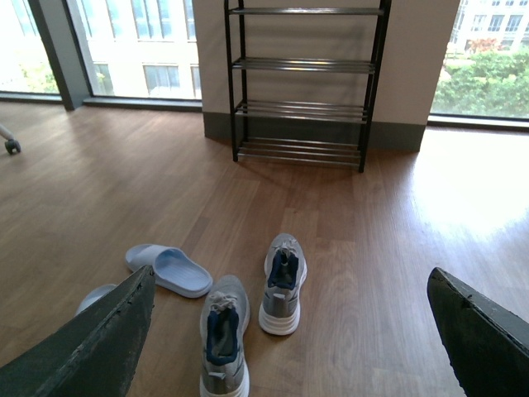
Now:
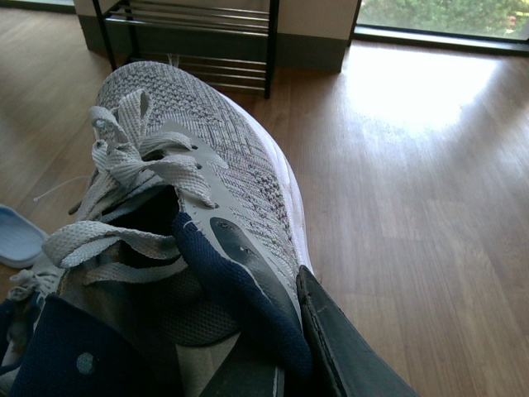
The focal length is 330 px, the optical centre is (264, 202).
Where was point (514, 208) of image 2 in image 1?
out of view
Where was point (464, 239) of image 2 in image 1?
out of view
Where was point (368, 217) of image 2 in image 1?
hidden
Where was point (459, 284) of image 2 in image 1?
out of view
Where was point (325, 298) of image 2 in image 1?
on the gripper
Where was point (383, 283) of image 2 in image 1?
hidden
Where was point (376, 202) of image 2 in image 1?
hidden
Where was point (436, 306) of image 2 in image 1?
out of view
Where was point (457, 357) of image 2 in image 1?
out of view
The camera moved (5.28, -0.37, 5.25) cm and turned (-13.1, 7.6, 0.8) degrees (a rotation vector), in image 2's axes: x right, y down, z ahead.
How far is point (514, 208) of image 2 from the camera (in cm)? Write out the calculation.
Match in image 1: out of view, so can't triangulate
Depth by eye ≈ 81.2 cm
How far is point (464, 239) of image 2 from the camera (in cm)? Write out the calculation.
Match in image 1: out of view, so can't triangulate
Depth by eye ≈ 72.9 cm
